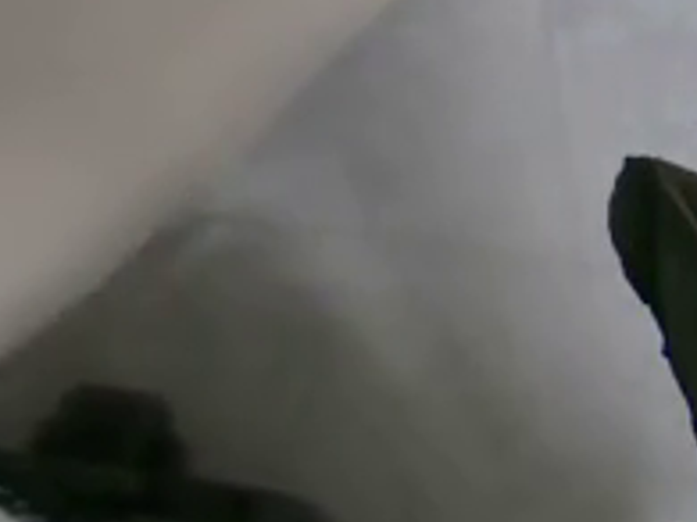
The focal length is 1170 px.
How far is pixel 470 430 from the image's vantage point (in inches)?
28.03

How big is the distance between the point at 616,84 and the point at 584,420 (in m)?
0.189

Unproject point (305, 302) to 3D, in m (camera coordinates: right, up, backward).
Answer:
(-0.028, -0.024, -0.715)

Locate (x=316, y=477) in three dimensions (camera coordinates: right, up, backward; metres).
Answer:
(-0.022, -0.130, -0.722)

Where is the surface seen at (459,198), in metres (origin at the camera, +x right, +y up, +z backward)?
(0.060, 0.037, -0.703)

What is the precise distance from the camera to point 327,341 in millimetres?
715

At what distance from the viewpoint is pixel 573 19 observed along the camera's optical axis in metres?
0.691

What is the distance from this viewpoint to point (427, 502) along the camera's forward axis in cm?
71.8

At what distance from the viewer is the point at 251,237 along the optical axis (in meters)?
0.714

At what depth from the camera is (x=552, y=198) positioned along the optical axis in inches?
27.54

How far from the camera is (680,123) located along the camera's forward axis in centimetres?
69.2

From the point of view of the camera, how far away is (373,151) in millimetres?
705

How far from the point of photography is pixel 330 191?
2.325 feet
